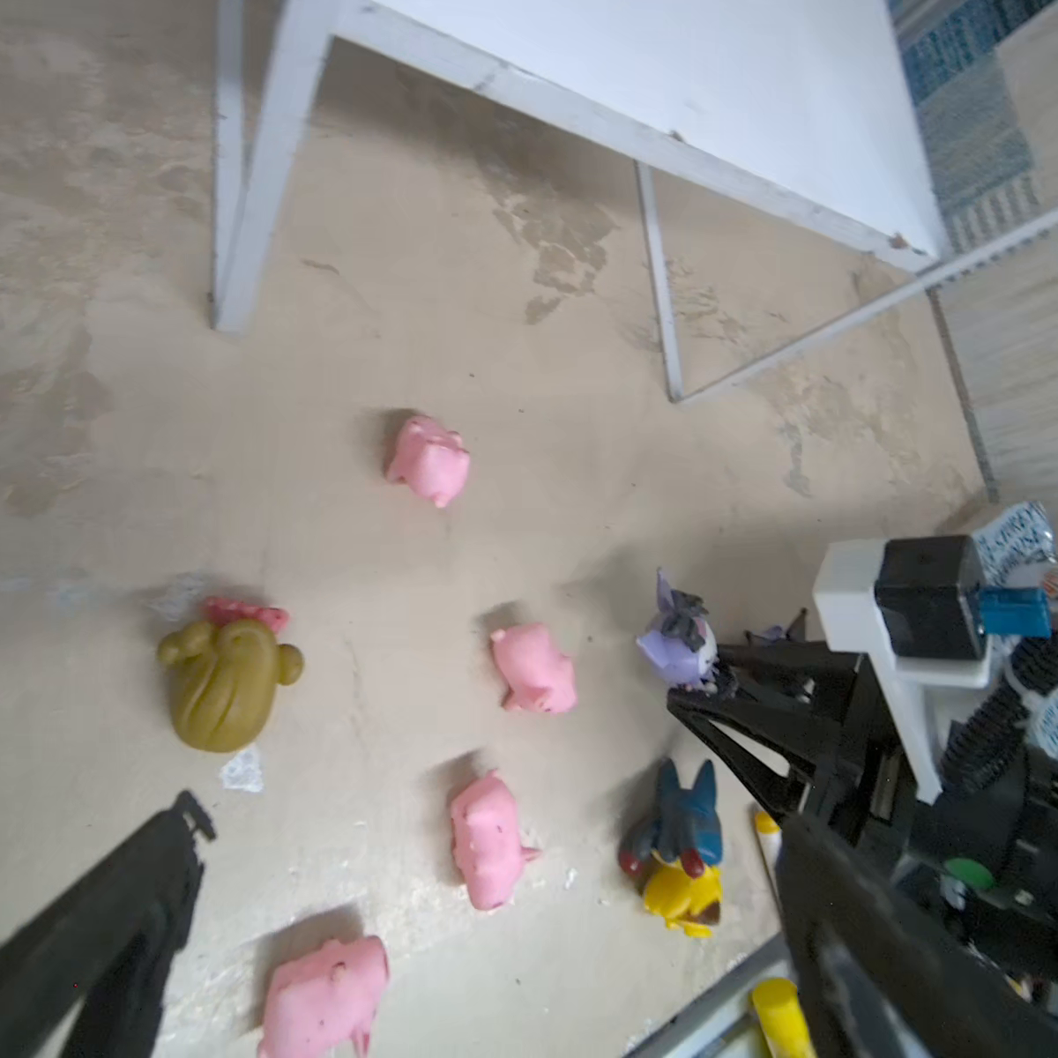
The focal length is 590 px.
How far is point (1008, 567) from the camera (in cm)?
54.4
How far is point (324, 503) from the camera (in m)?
0.275
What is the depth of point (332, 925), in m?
0.241
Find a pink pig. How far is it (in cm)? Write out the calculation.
Pixel: (324, 989)
Edges: (266, 997), (380, 997)
Apparent size = 380 − 266 = 114 px
True size ≈ 4.0 cm
Distance = focal length × true size / apparent size = 590 × 4.0 / 114 = 20.7 cm
